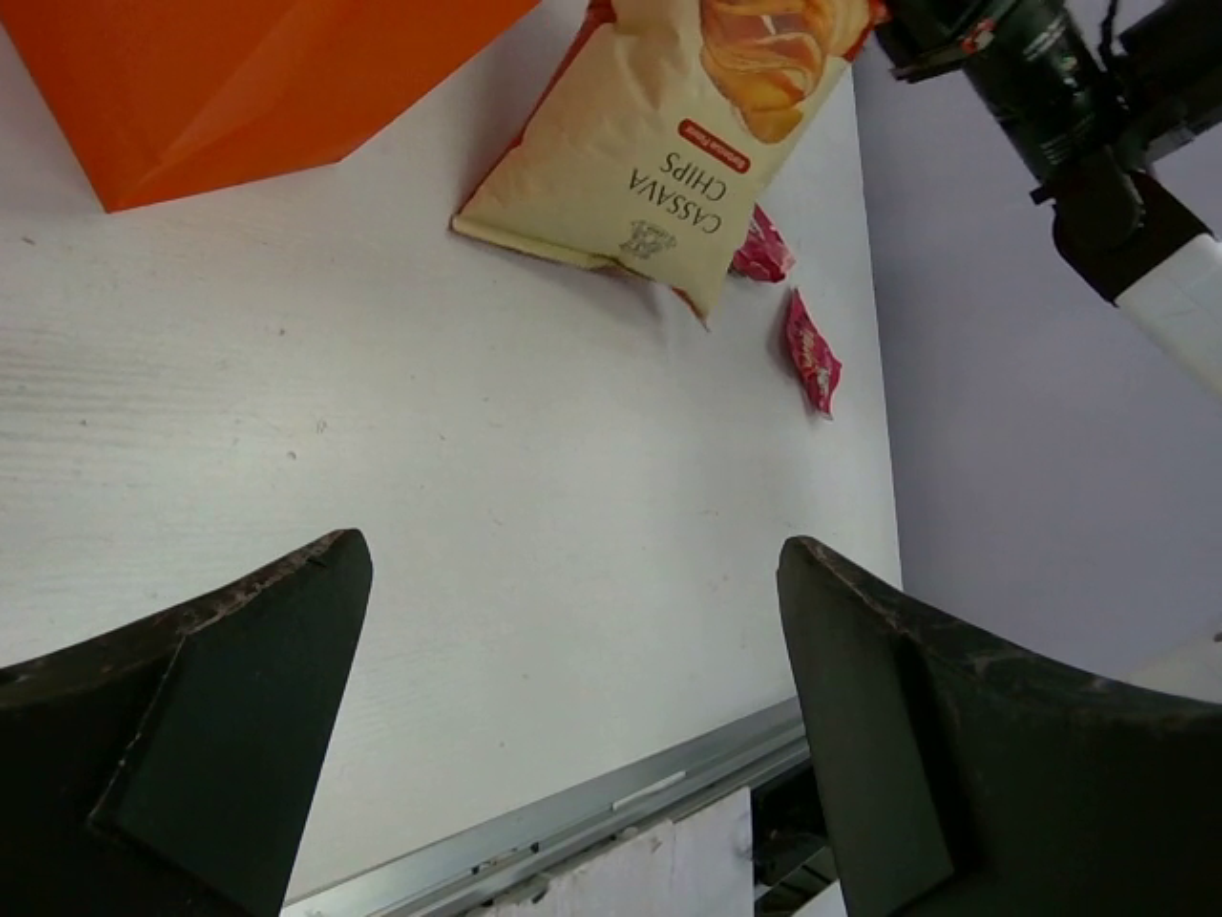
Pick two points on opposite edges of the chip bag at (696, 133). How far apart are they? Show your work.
Real span ≈ 12.6 cm
Endpoints: (565, 59), (773, 177)
Apparent span = √((773 − 565)² + (177 − 59)²) = 239 px
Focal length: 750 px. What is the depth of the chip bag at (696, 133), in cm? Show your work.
Distance from the camera = focal length × real span / apparent span = 750 × 12.6 / 239 = 39.5 cm
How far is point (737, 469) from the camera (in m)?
0.591
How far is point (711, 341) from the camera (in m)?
0.581
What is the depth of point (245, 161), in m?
0.298
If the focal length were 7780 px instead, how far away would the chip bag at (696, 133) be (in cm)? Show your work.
Distance from the camera = focal length × real span / apparent span = 7780 × 12.6 / 239 = 410.2 cm
